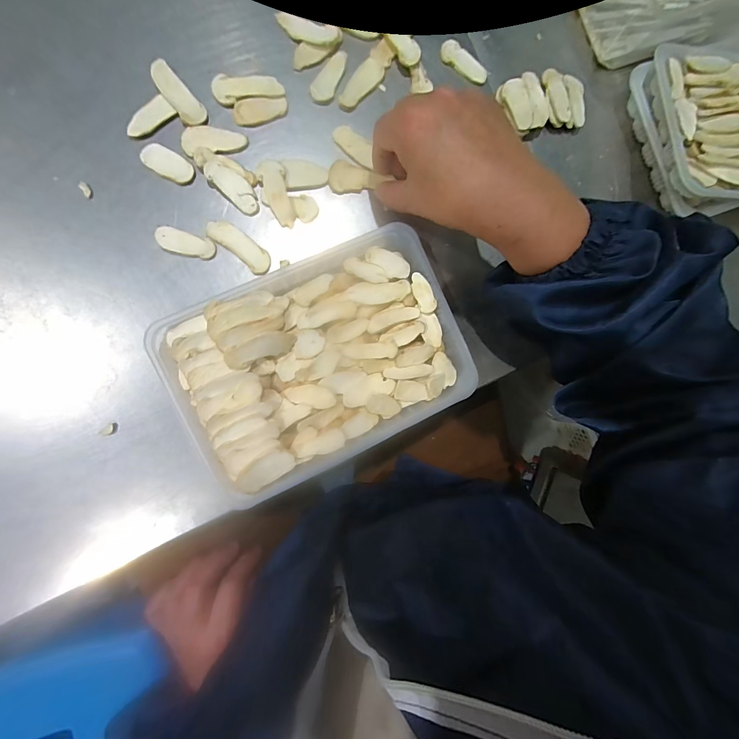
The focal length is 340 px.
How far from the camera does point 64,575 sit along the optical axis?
0.267 m

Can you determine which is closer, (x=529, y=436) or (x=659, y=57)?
(x=659, y=57)

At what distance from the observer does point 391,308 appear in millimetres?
302

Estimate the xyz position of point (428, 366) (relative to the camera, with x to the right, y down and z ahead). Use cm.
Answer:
(5.2, -0.3, 30.1)

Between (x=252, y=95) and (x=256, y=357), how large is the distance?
222 millimetres

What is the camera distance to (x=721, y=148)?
0.306m

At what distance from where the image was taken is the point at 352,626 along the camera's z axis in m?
0.184

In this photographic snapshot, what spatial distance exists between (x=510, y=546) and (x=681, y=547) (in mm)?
84

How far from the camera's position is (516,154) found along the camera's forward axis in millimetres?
211

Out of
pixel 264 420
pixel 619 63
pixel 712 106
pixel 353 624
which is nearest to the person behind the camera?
pixel 353 624

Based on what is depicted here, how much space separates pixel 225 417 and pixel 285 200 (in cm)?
18.7

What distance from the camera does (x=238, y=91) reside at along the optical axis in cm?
28.9

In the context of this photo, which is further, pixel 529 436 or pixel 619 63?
pixel 529 436

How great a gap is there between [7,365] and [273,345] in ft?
0.669

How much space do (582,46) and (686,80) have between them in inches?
4.08

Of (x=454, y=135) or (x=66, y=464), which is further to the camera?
(x=66, y=464)

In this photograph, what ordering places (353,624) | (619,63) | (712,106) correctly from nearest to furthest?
(353,624)
(712,106)
(619,63)

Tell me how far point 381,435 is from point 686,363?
21.4cm

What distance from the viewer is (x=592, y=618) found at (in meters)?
0.164

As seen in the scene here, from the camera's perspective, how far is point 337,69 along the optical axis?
0.306 m

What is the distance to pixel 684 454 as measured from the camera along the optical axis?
0.206m

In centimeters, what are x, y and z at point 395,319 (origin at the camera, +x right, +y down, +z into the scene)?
(2.3, -4.3, 29.7)

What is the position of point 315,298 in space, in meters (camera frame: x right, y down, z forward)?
(-0.045, -0.059, 0.288)
